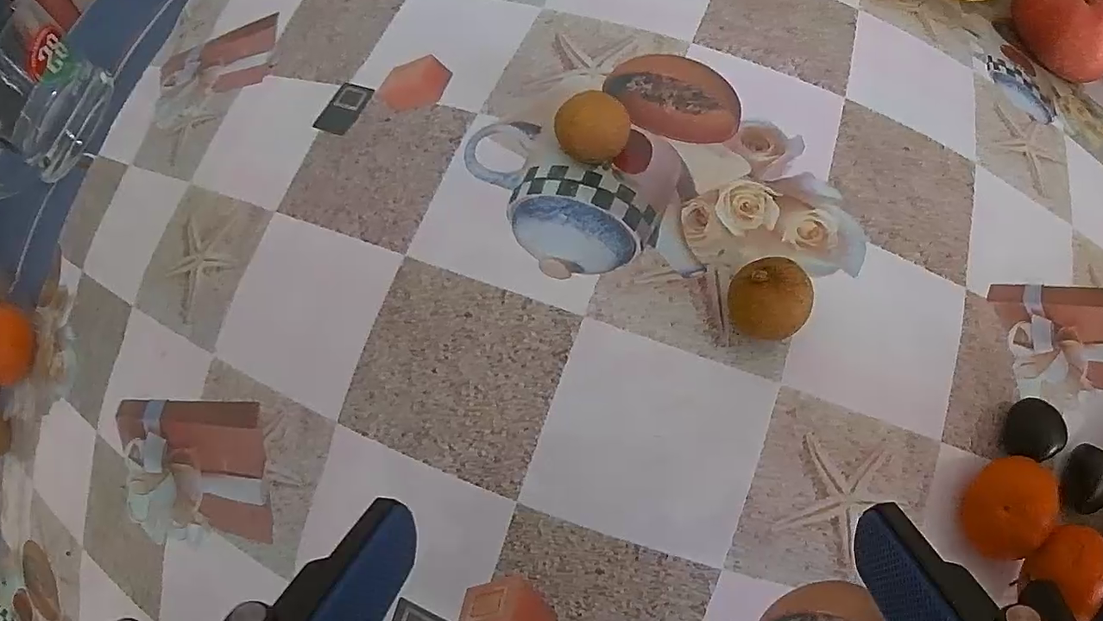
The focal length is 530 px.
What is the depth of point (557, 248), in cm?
17.4
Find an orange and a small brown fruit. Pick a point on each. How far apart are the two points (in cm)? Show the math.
Orange: pixel (1007, 513), depth ≈ 13.7 cm
Small brown fruit: pixel (772, 290), depth ≈ 15.2 cm
Difference in the image plane ≈ 11.0 cm
Depth difference = 15.2 - 13.7 = 1.5 cm
Straight-line distance = √(difference in the image plane² + depth difference²) = √(11.0² + 1.5²) = 11.1 cm
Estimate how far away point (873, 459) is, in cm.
16.4
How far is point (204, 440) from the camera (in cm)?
15.2
